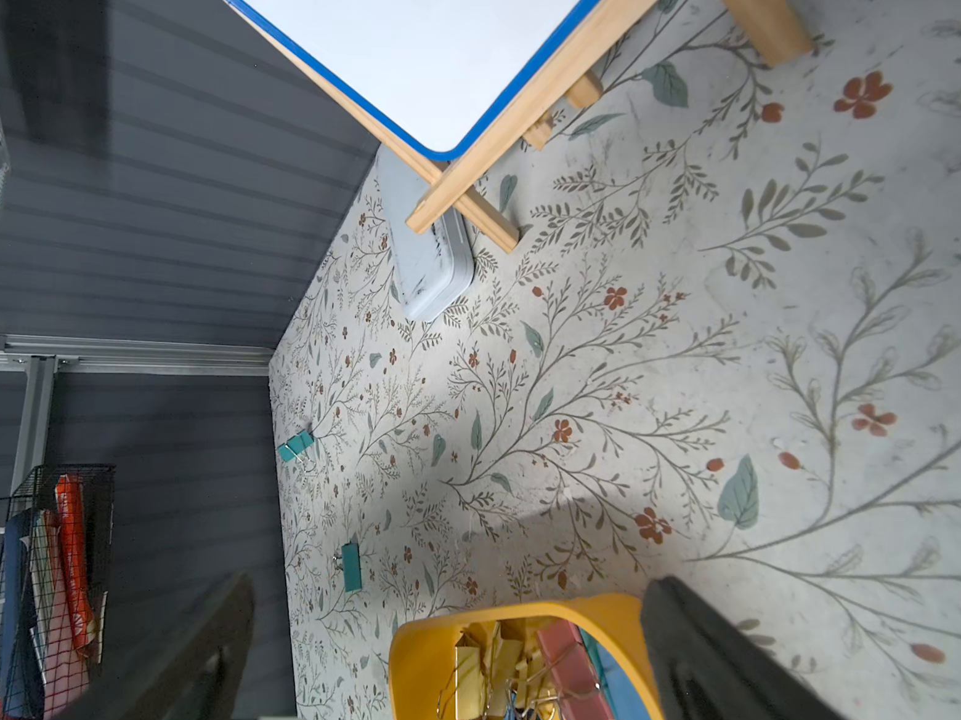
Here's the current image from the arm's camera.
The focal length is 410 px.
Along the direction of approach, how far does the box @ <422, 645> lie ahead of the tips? 14.4 centimetres
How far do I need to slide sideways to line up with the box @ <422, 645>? 2.5 centimetres to the left
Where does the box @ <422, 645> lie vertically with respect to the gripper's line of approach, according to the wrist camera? 25.8 centimetres down
